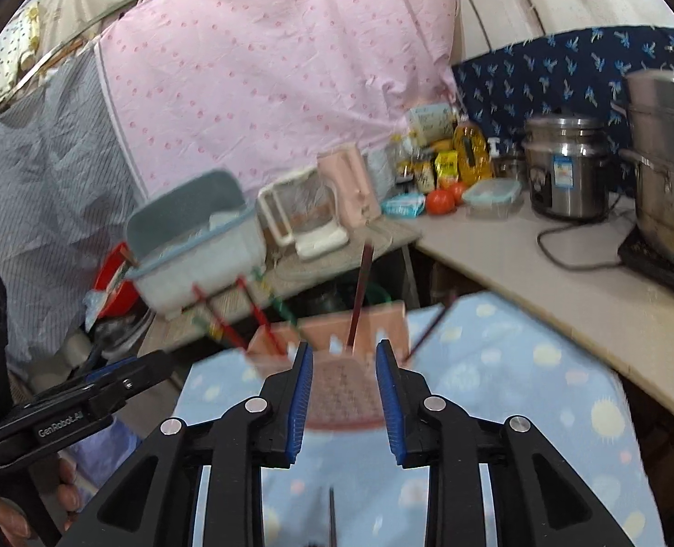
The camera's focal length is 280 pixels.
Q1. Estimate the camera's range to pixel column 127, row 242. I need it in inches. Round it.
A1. I'd estimate 26 in.

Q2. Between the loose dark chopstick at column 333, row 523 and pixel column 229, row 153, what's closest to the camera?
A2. The loose dark chopstick at column 333, row 523 is the nearer one.

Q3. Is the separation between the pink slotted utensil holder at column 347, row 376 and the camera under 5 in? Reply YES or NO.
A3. NO.

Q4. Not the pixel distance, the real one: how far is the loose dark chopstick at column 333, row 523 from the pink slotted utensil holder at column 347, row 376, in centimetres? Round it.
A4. They're about 18 cm apart.

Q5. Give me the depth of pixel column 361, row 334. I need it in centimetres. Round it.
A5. Roughly 33 cm from the viewpoint.

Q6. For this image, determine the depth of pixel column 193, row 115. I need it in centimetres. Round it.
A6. Maybe 73 cm.

